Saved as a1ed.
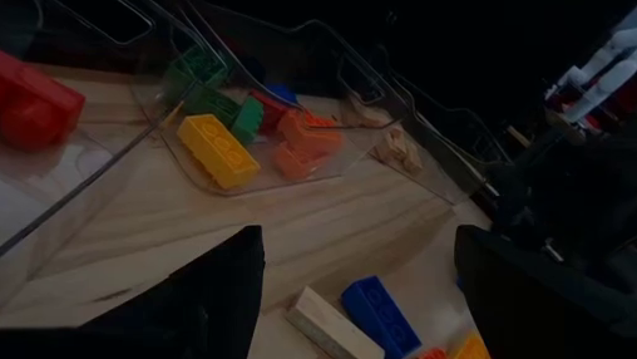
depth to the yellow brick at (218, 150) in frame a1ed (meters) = 0.336
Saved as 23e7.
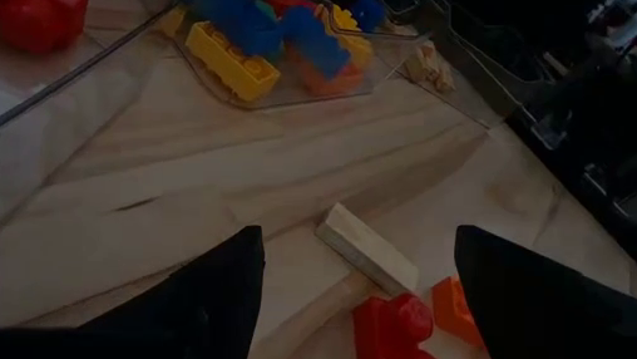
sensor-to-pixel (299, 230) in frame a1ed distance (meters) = 0.378
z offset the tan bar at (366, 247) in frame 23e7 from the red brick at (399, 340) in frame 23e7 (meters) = 0.052
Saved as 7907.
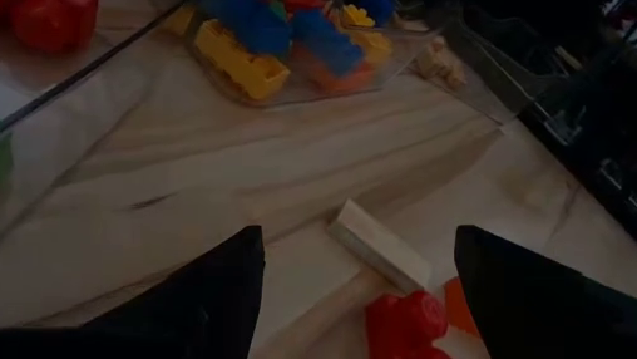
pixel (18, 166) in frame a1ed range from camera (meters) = 0.254
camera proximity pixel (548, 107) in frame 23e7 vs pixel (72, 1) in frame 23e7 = pixel (72, 1) in frame 23e7
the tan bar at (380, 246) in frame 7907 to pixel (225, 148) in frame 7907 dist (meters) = 0.125
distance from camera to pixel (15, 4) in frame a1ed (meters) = 0.290
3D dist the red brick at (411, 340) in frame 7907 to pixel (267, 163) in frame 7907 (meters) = 0.149
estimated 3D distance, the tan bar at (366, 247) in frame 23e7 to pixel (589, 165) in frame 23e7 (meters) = 0.571
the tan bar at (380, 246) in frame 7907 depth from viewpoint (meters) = 0.276
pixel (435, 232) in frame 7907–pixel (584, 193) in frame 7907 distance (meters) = 0.440
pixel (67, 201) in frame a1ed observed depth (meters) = 0.255
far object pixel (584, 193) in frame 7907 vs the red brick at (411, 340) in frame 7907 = pixel (584, 193) in frame 7907
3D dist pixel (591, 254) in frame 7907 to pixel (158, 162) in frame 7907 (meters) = 0.516
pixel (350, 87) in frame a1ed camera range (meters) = 0.571
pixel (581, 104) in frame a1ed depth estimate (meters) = 2.637
